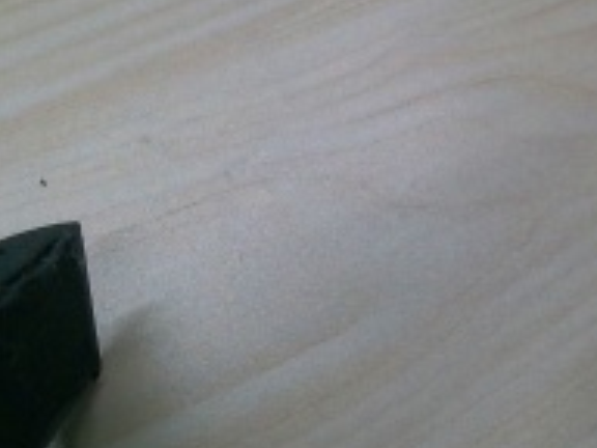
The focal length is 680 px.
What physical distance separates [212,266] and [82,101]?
4.0 centimetres

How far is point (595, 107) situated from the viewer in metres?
0.114

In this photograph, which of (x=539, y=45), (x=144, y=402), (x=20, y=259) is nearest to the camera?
(x=20, y=259)

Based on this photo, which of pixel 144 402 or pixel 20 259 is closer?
pixel 20 259

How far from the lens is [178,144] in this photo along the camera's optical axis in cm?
11.6

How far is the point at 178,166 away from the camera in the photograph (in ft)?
0.375

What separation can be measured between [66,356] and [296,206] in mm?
43

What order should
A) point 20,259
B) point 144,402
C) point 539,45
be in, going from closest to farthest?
point 20,259 < point 144,402 < point 539,45

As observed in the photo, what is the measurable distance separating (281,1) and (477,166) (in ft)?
0.164

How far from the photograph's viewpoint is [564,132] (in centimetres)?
11.2

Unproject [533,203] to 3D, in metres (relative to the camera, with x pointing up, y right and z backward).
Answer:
(0.003, 0.038, -0.107)

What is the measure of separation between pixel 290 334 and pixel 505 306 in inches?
1.28

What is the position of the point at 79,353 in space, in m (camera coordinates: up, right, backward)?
(-0.016, -0.027, -0.086)

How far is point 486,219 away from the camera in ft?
0.348

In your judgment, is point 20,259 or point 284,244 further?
point 284,244

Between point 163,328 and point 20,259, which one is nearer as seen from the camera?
point 20,259

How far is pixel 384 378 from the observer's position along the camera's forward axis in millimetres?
97

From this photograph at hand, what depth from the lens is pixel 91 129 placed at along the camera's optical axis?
0.119 m

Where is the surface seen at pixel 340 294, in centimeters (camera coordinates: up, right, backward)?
(-1.1, 0.7, -10.3)

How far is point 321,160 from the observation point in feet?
0.371

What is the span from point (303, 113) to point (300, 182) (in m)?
0.014

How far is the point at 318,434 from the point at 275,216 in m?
0.035

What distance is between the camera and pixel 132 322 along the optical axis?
0.339ft
